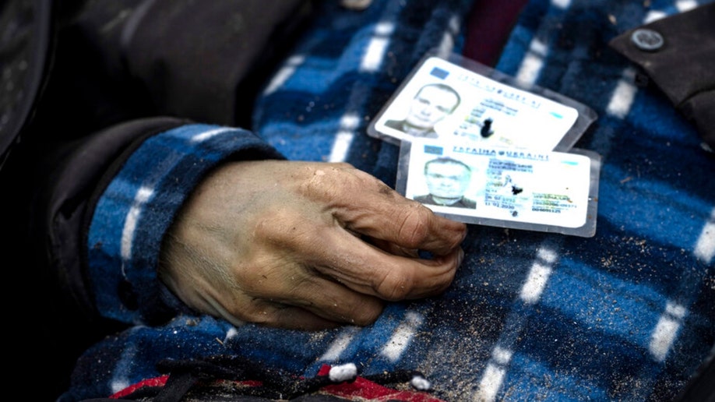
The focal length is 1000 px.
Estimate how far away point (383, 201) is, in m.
0.37
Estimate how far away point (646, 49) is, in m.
0.44
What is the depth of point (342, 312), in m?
0.38
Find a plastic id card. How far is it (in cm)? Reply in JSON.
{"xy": [478, 108], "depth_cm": 43.2}
